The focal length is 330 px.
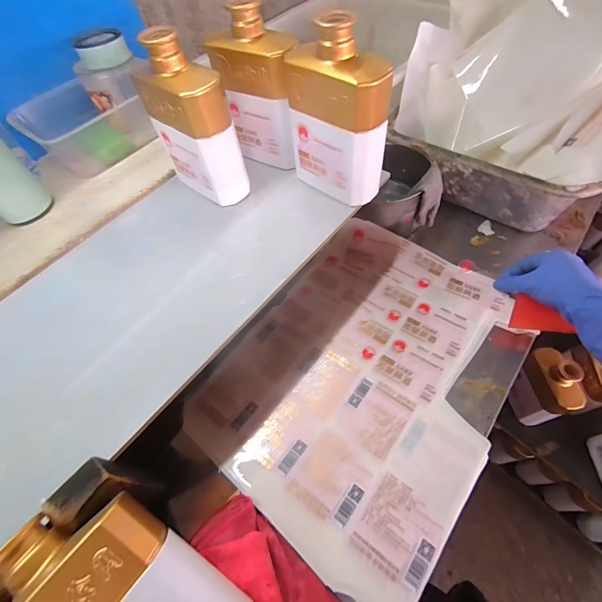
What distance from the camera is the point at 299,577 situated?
11.17 inches

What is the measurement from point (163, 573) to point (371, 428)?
0.231 meters

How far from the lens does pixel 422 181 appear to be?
1.502 feet

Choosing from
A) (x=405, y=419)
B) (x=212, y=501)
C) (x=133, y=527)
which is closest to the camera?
(x=133, y=527)

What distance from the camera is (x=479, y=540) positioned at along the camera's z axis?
31.22 inches

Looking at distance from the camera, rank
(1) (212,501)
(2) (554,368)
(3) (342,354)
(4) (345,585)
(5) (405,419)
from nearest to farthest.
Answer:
(4) (345,585)
(1) (212,501)
(5) (405,419)
(3) (342,354)
(2) (554,368)

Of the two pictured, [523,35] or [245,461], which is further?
[523,35]

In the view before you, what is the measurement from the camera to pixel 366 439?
35.7 cm

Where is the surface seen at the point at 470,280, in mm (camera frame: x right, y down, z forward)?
(233, -28, 452)

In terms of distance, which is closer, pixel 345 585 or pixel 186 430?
pixel 345 585

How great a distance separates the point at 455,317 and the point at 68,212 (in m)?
0.517

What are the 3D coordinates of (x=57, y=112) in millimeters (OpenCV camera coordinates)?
(-358, -276, 476)

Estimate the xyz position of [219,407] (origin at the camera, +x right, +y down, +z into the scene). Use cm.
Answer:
(-9.9, 13.0, 39.2)

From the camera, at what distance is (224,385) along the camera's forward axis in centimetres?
40.7

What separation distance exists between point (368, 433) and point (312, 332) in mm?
144

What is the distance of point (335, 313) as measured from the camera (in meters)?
0.450

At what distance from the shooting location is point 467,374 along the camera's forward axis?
15.34 inches

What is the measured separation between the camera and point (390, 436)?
1.169ft

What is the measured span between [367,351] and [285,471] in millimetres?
171

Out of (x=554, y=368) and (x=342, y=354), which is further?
(x=554, y=368)

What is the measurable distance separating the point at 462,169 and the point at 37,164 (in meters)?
0.606

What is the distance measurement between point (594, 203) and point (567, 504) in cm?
62.8

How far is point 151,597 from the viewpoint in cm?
20.7
